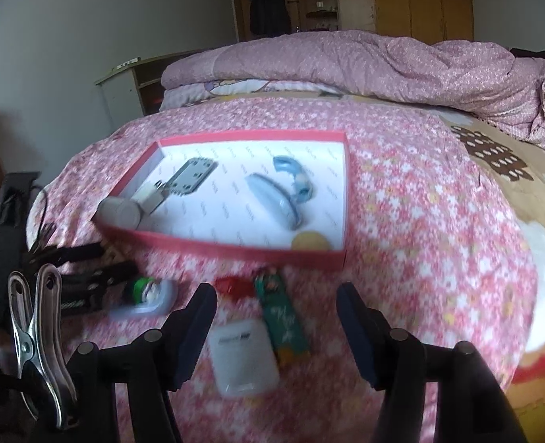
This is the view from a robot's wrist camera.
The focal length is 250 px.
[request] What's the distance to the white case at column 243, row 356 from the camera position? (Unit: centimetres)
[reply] Close to 14.1 cm.
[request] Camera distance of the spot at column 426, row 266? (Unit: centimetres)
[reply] Somewhere near 16.9 cm.
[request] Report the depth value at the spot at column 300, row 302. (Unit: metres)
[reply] It's roughly 0.178 m from the lens.
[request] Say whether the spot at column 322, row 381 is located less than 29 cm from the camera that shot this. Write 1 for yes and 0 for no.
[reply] 1
